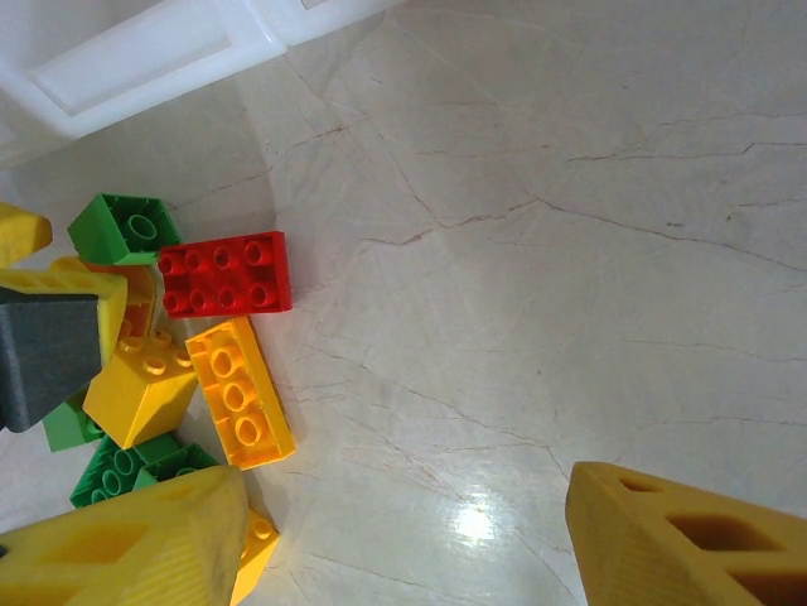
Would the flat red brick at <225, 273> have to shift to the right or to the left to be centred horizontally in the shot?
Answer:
right
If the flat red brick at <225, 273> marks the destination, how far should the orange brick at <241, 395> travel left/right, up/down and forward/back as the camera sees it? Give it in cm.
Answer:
0.0 to the left, 5.4 up, 2.0 back
